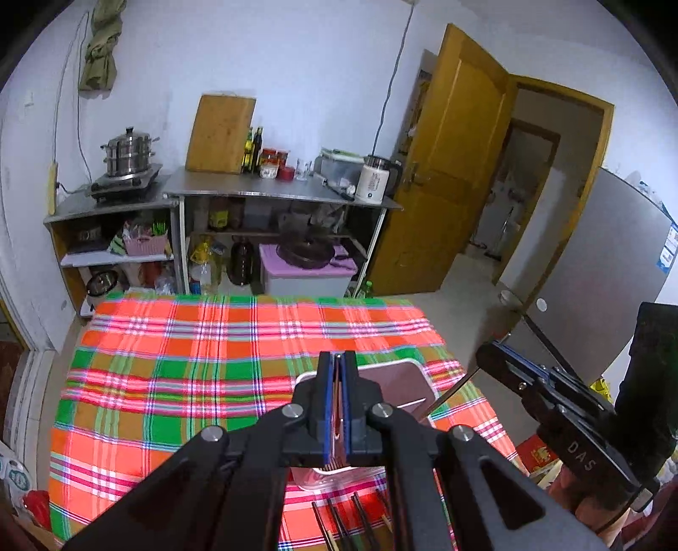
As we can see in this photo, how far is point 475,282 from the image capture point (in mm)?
2616

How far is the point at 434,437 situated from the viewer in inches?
2.62

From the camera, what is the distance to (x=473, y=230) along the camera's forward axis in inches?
124.08

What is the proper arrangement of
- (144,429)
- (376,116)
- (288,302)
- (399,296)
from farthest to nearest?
(399,296) > (376,116) > (288,302) > (144,429)

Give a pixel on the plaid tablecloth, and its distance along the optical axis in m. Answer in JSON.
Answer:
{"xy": [191, 360], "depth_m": 0.363}

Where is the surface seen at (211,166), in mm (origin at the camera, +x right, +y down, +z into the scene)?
(-672, -679, 1188)

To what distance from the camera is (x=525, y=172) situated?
261.3 cm

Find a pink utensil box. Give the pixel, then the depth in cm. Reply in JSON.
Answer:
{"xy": [407, 377], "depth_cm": 29.4}

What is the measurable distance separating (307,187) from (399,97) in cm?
94.0

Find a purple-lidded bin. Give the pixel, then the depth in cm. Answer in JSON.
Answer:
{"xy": [306, 274], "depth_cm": 135.5}

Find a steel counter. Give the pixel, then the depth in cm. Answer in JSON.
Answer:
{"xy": [276, 190], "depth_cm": 111.1}

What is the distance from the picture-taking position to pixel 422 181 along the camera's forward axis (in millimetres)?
1389

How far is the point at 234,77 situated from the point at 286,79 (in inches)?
11.40

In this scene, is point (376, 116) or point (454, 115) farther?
point (376, 116)

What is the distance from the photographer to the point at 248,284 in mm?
1659

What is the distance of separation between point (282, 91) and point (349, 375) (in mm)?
1551

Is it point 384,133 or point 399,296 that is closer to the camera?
point 384,133

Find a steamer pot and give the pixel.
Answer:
(126, 154)

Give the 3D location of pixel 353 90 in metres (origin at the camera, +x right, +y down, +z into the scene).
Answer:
(0.112, -1.211, 1.225)

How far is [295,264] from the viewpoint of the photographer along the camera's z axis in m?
1.378

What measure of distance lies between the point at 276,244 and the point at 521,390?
4.873 ft

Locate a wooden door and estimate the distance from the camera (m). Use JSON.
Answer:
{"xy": [445, 169], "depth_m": 1.404}

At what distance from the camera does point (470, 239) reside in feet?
10.644
